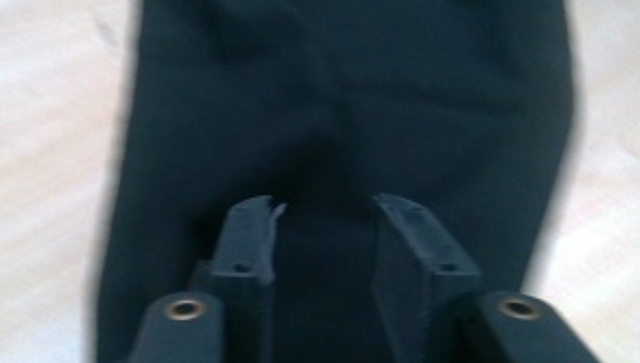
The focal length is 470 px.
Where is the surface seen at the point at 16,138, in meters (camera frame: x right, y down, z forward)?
(-0.133, -0.019, 0.193)

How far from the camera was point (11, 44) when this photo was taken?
0.226 m

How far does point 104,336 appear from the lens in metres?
0.142

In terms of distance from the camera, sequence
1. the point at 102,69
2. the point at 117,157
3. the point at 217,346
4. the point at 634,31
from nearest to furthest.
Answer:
the point at 217,346 < the point at 117,157 < the point at 102,69 < the point at 634,31

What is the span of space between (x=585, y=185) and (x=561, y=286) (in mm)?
48

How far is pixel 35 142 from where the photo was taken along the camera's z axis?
192 mm

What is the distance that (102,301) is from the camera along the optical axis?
151mm

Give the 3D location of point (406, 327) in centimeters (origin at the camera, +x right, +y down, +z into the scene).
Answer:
(1.6, 2.6, 8.4)

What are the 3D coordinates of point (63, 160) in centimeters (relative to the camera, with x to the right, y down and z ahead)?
(-10.8, -0.9, 18.8)

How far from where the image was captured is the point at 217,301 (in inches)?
2.76

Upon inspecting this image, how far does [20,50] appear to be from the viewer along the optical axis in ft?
0.734

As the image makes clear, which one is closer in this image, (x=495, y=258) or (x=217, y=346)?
(x=217, y=346)

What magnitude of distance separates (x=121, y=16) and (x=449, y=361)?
23.7cm

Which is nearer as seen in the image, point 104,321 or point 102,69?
point 104,321

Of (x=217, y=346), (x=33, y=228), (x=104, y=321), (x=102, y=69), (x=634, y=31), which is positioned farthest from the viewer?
(x=634, y=31)

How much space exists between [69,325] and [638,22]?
298 mm

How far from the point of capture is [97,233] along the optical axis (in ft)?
0.560

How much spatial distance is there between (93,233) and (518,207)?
0.164m

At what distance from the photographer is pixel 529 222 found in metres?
0.184

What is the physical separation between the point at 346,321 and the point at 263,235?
0.070 m

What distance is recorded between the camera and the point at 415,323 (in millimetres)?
81

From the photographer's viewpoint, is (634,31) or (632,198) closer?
(632,198)

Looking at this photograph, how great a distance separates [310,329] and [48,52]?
19.0 cm
